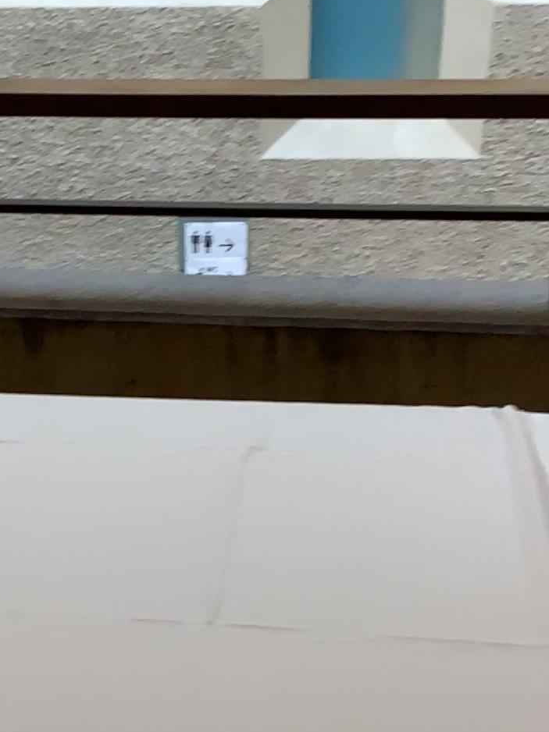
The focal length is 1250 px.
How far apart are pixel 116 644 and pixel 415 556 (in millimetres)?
332

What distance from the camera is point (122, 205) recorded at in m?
2.50

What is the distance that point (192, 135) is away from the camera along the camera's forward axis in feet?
8.11

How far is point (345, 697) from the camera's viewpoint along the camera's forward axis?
3.69 feet

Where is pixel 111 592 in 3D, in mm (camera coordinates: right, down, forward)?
(-167, 231, 1262)

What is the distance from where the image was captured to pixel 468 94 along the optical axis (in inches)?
94.6

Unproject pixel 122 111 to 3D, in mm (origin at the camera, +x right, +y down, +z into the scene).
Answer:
(-299, -500, 2436)

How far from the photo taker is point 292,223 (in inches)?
98.7

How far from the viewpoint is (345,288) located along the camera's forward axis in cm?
253

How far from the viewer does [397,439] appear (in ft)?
5.03

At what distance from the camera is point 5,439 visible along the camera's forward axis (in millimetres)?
1540

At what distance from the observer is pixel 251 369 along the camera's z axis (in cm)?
241

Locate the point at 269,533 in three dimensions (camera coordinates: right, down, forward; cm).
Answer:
(-1, 18, 136)
